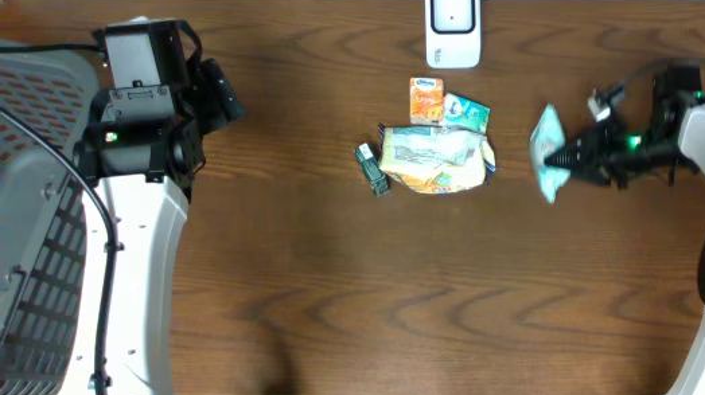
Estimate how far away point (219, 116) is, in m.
0.660
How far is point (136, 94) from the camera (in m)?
0.516
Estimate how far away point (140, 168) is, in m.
0.466
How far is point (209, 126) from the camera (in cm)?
66.0
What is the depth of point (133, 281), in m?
0.430
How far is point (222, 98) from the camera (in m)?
0.675
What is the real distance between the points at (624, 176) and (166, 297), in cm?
64.3
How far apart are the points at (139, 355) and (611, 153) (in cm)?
63.3
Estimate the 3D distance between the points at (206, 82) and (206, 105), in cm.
2.4
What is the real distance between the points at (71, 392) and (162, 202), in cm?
14.4
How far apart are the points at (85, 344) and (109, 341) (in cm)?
1.7
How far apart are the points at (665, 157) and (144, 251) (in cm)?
62.8
